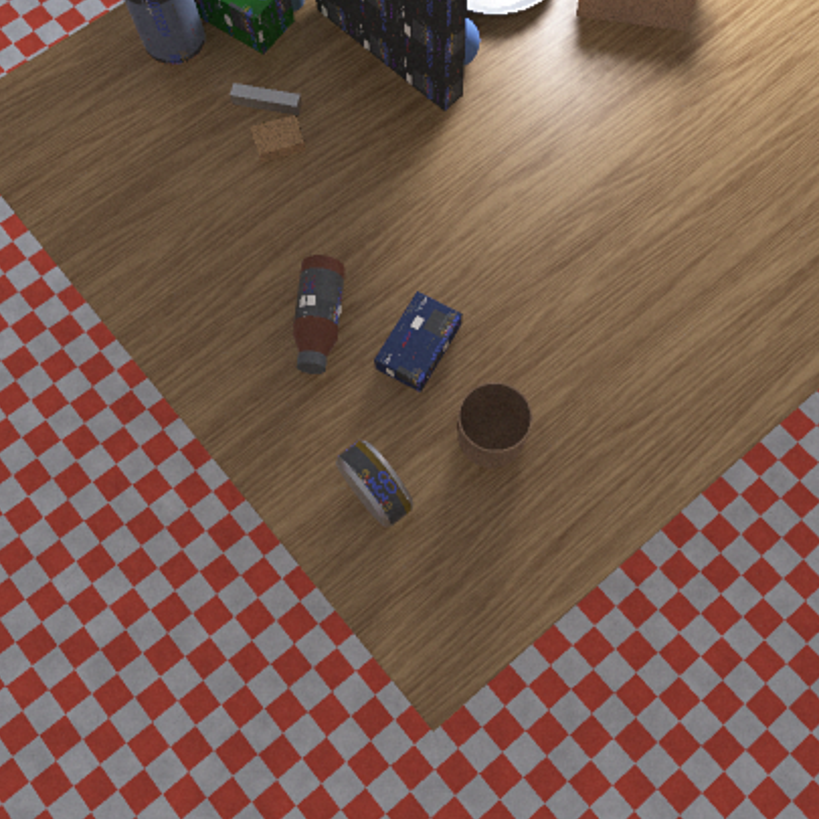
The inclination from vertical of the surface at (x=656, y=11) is 0°.
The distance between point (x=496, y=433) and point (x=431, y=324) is 13.4 centimetres.
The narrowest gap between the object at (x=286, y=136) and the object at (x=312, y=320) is 15.8 centimetres.
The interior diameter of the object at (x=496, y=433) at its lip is 6.9 centimetres.
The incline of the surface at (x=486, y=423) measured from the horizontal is 0°.
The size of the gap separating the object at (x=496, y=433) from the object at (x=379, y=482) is 7.7 centimetres.
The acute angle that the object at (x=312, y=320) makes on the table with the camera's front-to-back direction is 9°.
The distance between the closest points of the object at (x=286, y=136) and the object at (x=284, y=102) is 1.1 centimetres.
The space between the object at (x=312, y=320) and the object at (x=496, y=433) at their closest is 14.8 centimetres.
